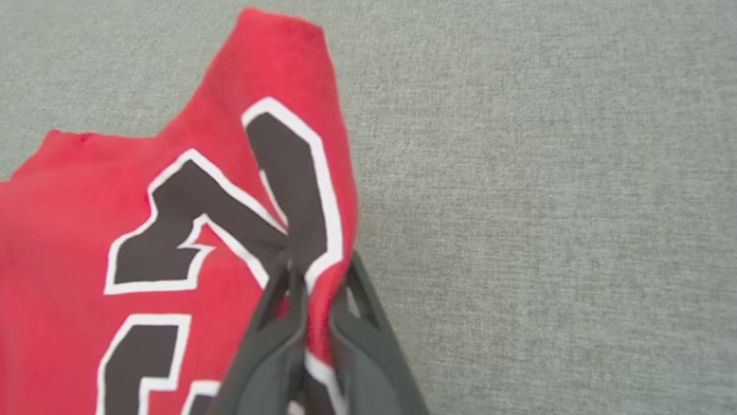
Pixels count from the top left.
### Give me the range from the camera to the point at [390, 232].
0.182 m.

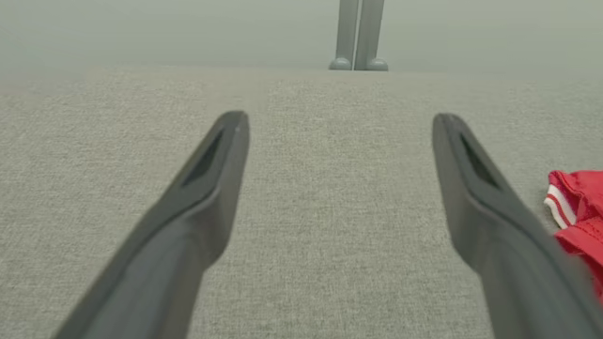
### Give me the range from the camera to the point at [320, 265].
0.263 m.

